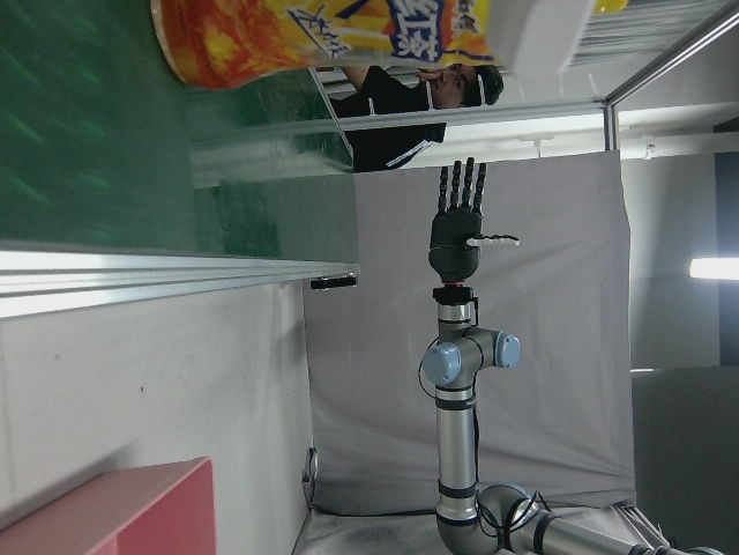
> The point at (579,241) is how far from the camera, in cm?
Approx. 150.6 centimeters
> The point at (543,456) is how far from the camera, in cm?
Approx. 152.6 centimeters
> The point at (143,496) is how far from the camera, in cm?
Approx. 43.1 centimeters
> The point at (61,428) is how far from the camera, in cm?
Approx. 46.5 centimeters
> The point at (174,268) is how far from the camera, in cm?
Approx. 24.4 centimeters
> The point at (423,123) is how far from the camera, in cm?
Approx. 154.8 centimeters
